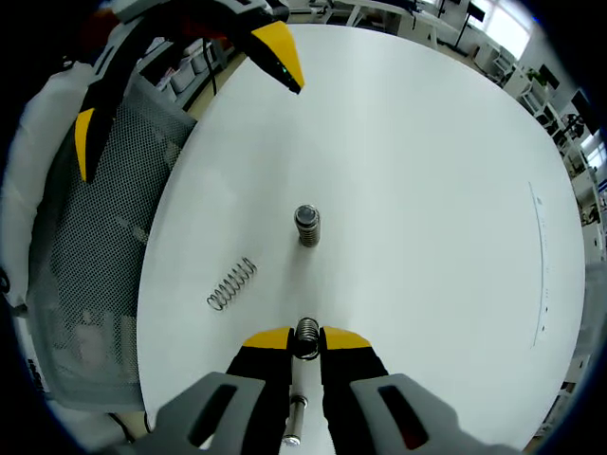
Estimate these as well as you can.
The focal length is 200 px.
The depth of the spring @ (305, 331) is 108 mm.
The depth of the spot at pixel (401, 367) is 139 mm.
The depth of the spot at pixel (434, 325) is 146 mm.
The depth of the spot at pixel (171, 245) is 176 mm.
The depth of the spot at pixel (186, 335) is 152 mm.
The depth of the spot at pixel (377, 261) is 165 mm.
